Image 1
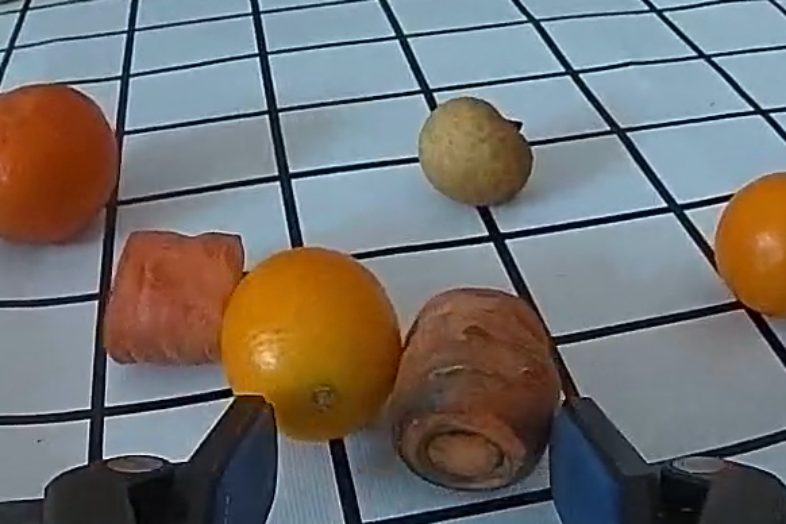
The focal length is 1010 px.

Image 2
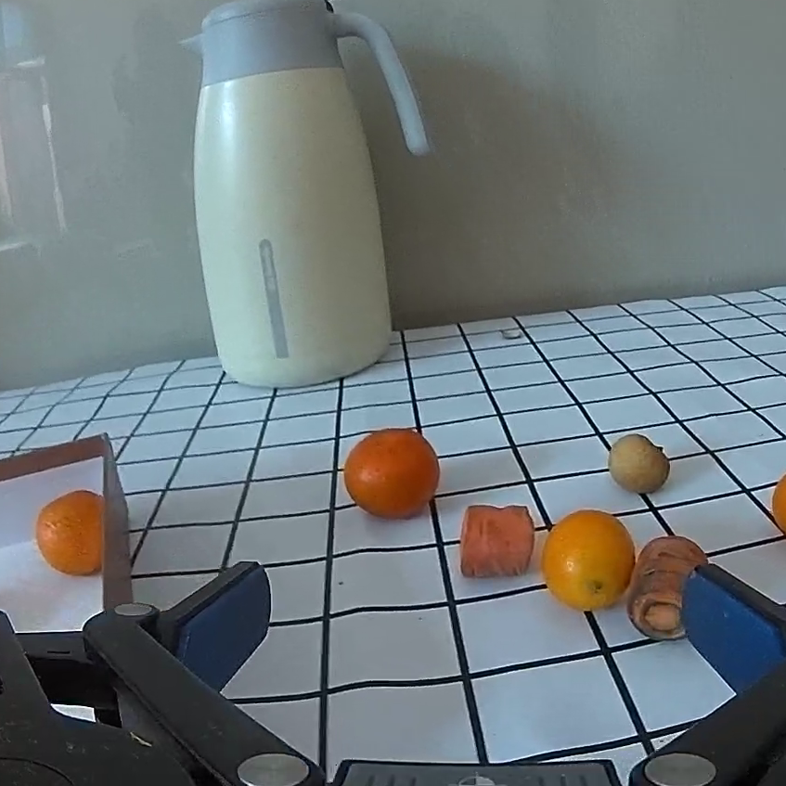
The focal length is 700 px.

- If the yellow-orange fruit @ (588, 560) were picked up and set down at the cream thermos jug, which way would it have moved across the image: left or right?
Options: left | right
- left
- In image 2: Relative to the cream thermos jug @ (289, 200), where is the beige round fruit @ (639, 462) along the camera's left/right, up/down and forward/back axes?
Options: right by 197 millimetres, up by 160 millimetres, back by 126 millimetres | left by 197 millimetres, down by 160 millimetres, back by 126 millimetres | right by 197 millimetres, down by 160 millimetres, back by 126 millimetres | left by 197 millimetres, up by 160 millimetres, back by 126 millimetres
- right by 197 millimetres, down by 160 millimetres, back by 126 millimetres
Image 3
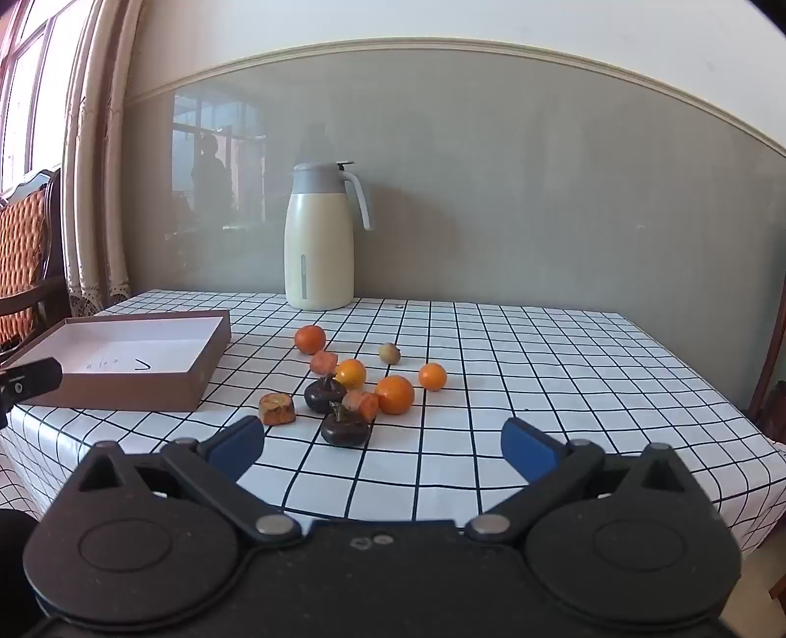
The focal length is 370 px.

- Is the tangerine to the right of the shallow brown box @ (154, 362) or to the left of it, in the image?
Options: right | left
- right
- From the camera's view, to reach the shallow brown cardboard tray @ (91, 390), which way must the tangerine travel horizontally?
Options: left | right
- left
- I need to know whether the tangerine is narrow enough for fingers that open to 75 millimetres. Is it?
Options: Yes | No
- Yes
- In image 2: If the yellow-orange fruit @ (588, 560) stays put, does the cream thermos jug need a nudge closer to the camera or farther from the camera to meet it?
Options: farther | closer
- closer
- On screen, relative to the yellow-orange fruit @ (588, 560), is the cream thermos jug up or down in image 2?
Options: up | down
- up
